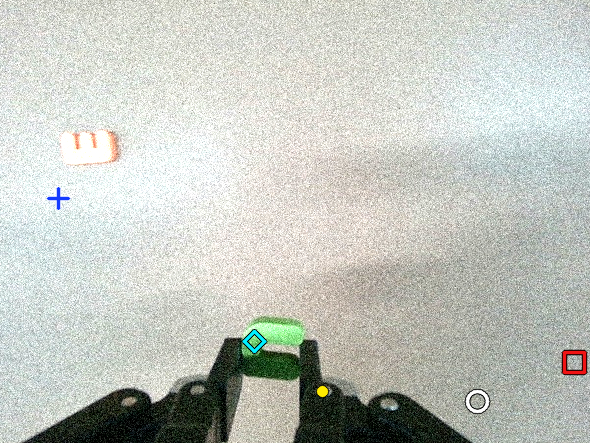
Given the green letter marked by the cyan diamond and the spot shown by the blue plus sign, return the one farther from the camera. the spot shown by the blue plus sign
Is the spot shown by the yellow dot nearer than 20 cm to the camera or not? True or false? true
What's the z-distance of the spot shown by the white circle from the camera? 27.0 cm
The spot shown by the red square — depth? 26.4 cm
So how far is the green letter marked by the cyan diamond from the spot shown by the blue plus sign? 19.6 cm
